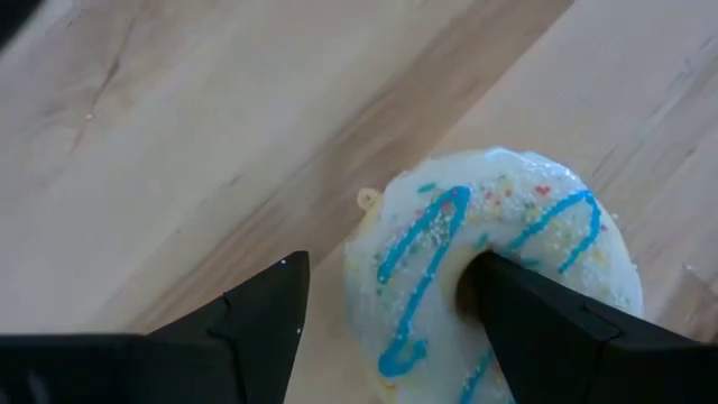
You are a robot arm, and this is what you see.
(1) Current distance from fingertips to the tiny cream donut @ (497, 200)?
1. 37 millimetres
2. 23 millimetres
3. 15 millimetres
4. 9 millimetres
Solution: 1
